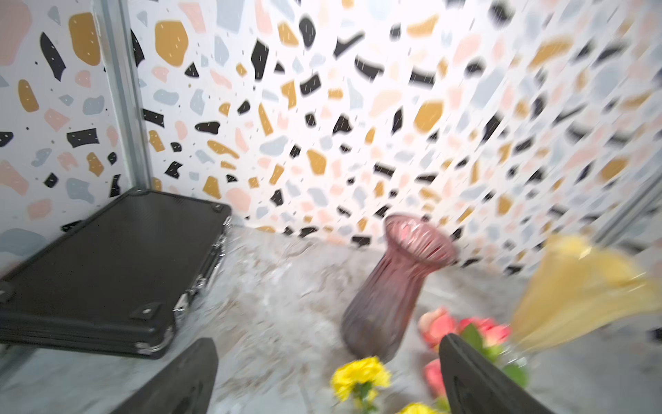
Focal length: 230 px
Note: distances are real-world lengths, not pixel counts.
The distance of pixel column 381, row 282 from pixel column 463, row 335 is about 20.3 centimetres.
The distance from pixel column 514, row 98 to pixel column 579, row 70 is 12.3 centimetres.
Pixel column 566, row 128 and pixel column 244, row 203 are 74.3 centimetres apart.
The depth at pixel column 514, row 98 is 47.7 centimetres.
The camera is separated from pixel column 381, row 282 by 32.7 centimetres.
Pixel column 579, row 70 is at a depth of 45.9 centimetres.
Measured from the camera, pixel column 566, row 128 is 51.6 centimetres away.
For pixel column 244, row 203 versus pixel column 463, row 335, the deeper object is pixel column 244, row 203.
